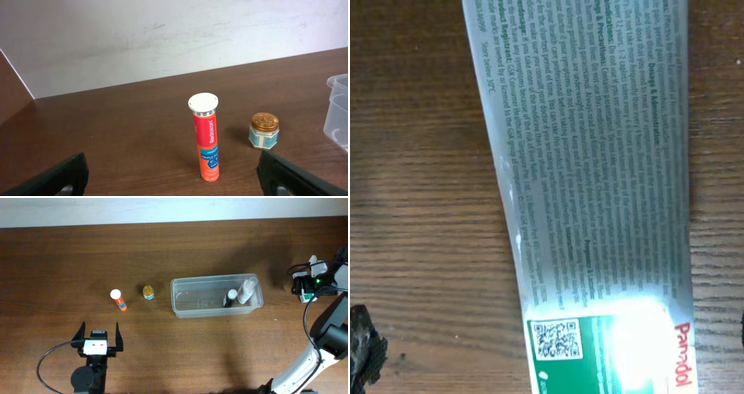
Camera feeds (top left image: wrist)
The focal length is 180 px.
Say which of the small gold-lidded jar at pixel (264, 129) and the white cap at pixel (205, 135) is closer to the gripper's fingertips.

white cap

